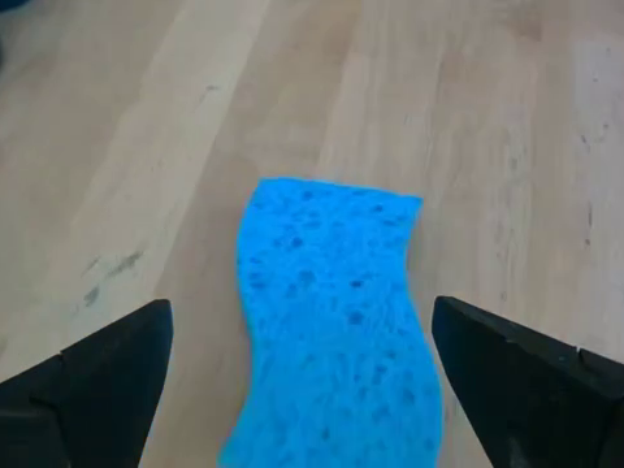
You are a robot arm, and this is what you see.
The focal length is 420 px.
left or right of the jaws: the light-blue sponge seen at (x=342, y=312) right
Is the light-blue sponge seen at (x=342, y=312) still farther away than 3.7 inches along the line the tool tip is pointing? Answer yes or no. No
